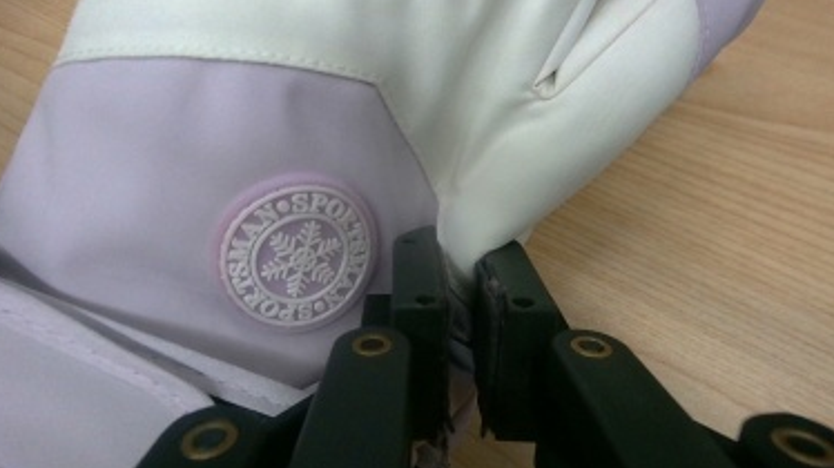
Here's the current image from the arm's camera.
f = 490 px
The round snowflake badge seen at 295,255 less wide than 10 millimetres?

no

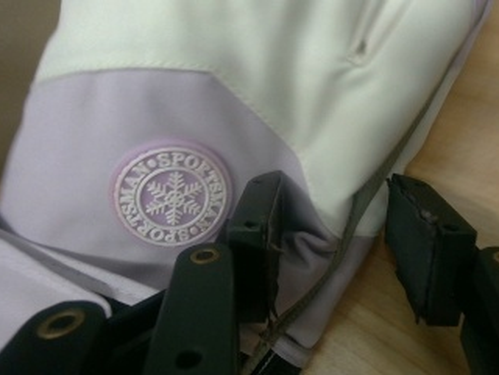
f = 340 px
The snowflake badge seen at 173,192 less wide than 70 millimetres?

yes

